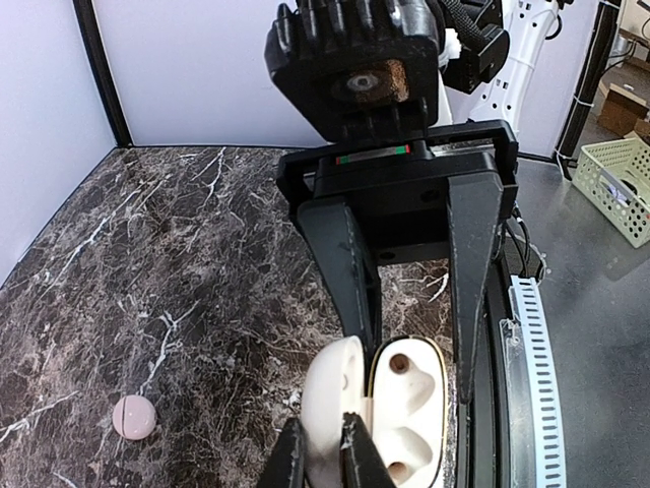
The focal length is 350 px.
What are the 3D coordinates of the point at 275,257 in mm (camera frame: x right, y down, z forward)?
(-54, 16, 460)

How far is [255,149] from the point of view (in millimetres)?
650

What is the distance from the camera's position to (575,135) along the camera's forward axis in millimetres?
553

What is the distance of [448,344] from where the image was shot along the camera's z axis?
1.191ft

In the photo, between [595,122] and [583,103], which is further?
[595,122]

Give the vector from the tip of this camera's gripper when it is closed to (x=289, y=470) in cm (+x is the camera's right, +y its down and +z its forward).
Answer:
(-0.8, -0.5, -2.8)

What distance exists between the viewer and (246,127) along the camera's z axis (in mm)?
721

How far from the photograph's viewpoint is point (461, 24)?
164 mm

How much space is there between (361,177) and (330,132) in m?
0.038

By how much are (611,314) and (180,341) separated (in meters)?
0.576

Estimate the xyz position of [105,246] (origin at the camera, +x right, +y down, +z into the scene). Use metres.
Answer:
(-0.337, 0.002, 0.486)

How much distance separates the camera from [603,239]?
0.458 metres

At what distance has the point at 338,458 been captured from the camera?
0.254ft

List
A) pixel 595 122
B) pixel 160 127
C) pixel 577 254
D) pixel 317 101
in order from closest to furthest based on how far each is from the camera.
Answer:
pixel 317 101 < pixel 577 254 < pixel 160 127 < pixel 595 122

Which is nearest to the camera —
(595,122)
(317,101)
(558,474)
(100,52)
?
(317,101)

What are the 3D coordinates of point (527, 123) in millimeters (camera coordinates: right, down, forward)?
(424, -245, 583)

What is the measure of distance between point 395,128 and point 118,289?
1.506 feet

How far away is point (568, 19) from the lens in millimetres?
409

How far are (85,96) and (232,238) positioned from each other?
53.0cm

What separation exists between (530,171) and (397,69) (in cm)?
66.8

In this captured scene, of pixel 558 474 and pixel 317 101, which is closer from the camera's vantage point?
pixel 317 101

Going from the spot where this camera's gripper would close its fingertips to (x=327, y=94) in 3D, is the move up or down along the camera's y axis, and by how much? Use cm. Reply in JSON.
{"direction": "up", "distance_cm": 8.8}

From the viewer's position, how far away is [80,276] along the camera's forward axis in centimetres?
44.4

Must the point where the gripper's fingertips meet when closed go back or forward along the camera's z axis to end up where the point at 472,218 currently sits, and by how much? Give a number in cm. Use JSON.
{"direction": "forward", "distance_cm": 1.7}

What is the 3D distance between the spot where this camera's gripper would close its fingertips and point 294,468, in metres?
0.028

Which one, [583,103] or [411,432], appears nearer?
[411,432]

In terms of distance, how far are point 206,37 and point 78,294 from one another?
519mm
